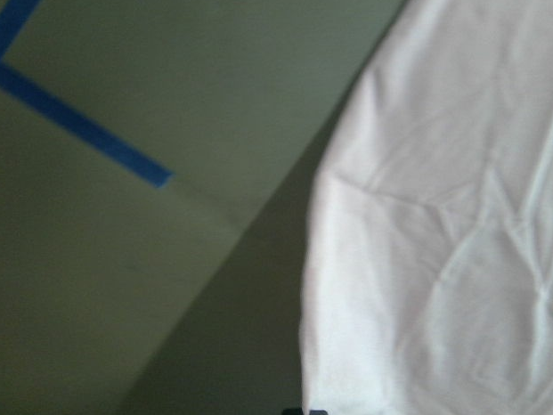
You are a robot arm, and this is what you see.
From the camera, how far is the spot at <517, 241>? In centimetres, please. Approximately 24.3 centimetres.
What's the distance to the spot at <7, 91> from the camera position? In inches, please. Somewhere near 7.3 inches.
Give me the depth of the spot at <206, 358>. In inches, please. 8.7 inches or so.
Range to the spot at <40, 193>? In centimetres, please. About 19.3 centimetres.
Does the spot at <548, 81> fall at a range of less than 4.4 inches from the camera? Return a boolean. False
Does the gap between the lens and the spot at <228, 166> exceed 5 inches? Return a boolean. True
